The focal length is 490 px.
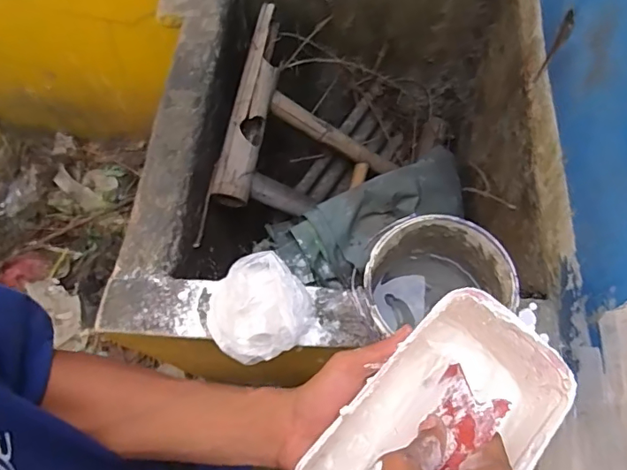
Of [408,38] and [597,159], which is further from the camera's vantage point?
[408,38]

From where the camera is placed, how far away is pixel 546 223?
2.668ft

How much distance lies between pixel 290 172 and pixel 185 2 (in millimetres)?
469

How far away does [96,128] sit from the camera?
5.857 feet

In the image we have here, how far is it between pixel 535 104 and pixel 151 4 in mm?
952

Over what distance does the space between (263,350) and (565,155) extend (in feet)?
1.871

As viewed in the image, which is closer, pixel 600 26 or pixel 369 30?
pixel 600 26

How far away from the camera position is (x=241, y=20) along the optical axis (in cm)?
125.8

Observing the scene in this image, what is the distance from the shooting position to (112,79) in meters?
1.599

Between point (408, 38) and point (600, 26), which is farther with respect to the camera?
point (408, 38)

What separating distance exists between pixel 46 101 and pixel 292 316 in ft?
4.545

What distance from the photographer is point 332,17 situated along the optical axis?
1227 millimetres

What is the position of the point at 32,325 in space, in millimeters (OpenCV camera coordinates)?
(-212, 68, 383)

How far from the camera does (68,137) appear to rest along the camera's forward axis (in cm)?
189.0

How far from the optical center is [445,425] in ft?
0.992

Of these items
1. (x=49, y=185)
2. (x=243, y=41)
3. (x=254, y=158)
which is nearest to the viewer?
(x=254, y=158)

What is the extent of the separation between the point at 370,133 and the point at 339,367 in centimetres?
122.1

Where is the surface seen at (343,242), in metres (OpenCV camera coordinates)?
(0.068, 0.017, 1.087)

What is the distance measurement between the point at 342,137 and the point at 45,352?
1.027m

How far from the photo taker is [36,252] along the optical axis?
177.3 centimetres

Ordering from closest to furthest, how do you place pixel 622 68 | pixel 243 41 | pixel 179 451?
pixel 179 451 < pixel 622 68 < pixel 243 41

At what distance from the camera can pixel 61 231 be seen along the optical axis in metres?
1.687

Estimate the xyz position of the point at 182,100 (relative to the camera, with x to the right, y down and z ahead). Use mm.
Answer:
(-255, -264, 979)
